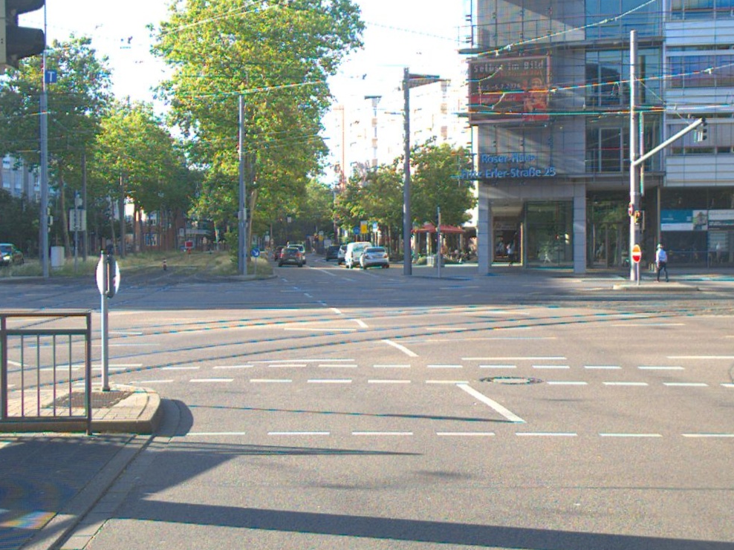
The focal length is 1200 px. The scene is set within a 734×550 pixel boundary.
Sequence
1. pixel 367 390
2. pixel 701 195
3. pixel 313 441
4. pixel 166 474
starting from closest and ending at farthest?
1. pixel 166 474
2. pixel 313 441
3. pixel 367 390
4. pixel 701 195

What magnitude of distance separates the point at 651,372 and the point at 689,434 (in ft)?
16.3

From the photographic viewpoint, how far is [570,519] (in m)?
7.00

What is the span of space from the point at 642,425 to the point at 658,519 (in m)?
3.72

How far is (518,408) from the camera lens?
38.7ft

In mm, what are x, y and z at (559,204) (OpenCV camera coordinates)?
(10938, -3861, 68409)

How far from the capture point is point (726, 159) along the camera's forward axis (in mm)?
59974

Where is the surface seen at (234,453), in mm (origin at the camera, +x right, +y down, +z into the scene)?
(-997, 1287, 9075)

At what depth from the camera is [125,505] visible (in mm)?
7408

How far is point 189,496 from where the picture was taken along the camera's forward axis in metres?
7.70

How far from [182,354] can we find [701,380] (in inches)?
306

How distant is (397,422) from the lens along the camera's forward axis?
10721mm

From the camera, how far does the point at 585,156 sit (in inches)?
2475

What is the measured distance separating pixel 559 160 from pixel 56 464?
185 ft

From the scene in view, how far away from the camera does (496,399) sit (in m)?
12.4

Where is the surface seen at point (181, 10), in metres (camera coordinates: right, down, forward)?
(-10.95, -14.95, 70.49)

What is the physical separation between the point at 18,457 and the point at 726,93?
56.0 meters

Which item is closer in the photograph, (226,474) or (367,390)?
(226,474)

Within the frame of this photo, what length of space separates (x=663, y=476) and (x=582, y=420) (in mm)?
2610

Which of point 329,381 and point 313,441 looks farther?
point 329,381

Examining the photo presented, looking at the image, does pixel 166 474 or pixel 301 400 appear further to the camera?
pixel 301 400

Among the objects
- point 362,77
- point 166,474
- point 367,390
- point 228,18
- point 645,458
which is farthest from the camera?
point 228,18

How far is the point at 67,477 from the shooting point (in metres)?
8.13
